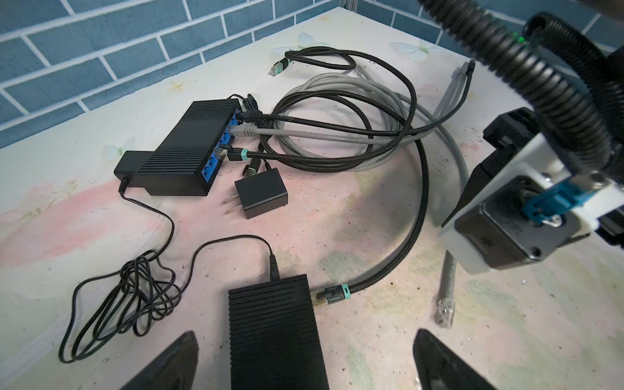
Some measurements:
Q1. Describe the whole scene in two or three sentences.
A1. Several black electronic devices and a tangle of black and grey cables lie on a pale surface with faint pink and green patches. Behind them is a blue wall with a white brick pattern. Part of a robotic mechanism with corrugated black tubing reaches in from the right.

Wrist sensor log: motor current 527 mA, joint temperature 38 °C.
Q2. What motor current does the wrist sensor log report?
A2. The reported motor current is 527 mA.

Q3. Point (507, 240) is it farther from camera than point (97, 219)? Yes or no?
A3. No.

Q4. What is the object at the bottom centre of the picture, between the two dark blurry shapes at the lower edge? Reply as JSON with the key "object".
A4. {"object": "black box with a ribbed top"}

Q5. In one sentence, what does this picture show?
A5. It shows black electronic boxes, a power adapter and coiled cables on a light, patterned surface, with part of a robot at the right.

